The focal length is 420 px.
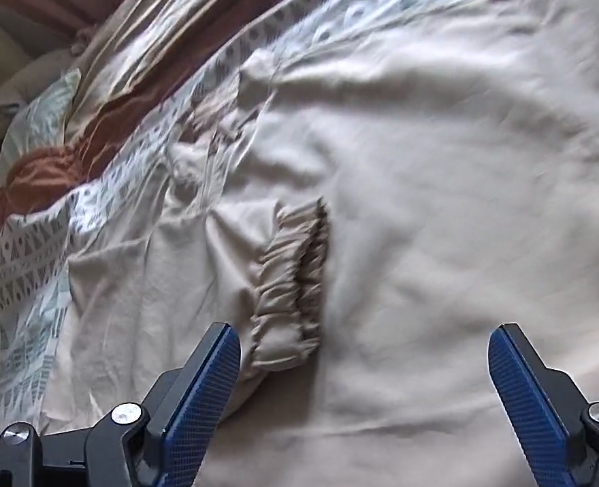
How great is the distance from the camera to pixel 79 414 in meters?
0.219

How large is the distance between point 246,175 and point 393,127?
83mm

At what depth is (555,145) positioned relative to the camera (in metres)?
0.108

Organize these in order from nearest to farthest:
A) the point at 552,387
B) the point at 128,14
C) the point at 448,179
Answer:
the point at 552,387
the point at 448,179
the point at 128,14

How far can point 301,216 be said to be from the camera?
16.5cm

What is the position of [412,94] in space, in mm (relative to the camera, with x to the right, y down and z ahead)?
(46, -62, 164)

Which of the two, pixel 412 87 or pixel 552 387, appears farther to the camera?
pixel 412 87

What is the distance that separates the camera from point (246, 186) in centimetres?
20.7

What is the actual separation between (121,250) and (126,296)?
0.157ft

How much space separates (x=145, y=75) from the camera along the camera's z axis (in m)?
0.485

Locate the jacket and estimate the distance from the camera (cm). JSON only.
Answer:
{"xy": [506, 143], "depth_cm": 12.2}

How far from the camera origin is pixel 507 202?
4.42 inches

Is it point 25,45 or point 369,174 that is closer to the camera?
point 369,174

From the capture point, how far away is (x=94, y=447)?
0.064 m

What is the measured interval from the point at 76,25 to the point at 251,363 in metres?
1.298

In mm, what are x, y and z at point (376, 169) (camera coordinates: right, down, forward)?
(28, -27, 154)

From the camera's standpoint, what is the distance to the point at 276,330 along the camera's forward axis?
0.137 meters

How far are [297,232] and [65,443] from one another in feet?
0.369
